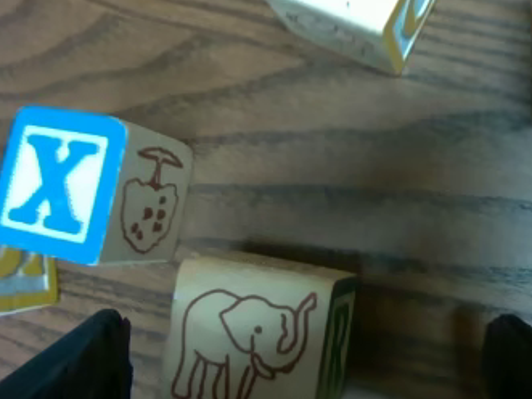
Left or right of the claw is the letter cube @ (90, 192)? left
The gripper must shift which way to line up with the elephant cube @ (262, 309), left or right? left
How far does the TCP still need to travel forward to reach the level of the letter cube @ (90, 192)? I need it in m. 0.021 metres
